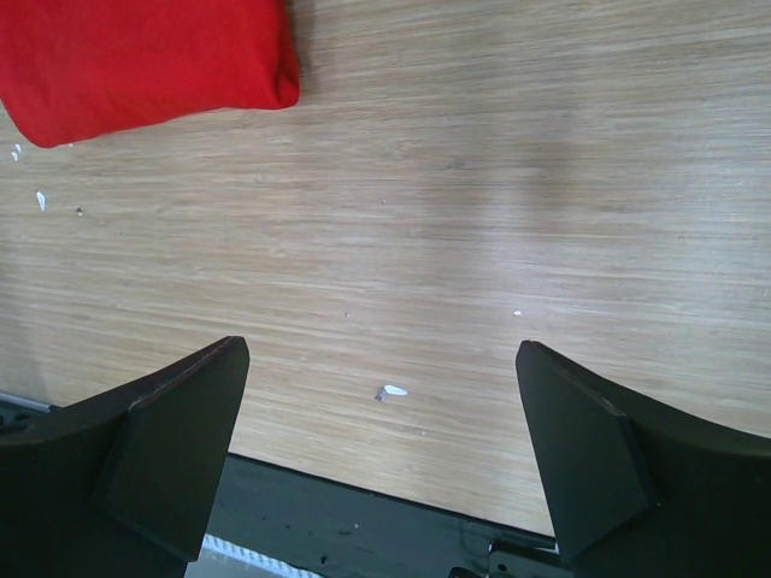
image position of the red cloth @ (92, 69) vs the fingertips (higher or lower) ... higher
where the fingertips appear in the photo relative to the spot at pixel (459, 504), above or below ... above
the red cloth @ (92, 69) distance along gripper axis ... 21.0 centimetres
